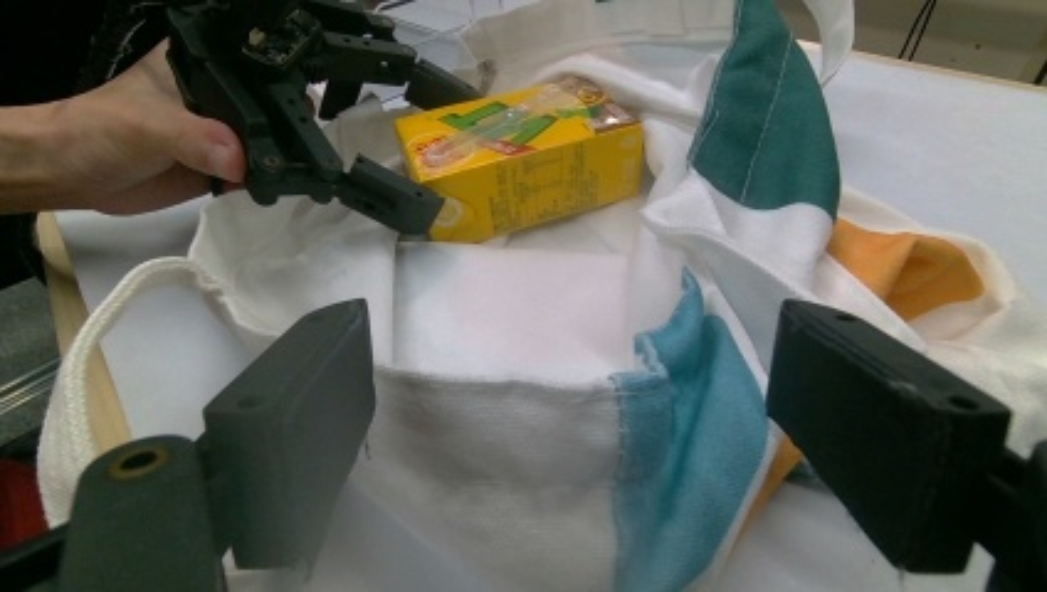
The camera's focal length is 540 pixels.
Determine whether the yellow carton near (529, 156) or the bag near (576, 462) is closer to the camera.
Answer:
the bag
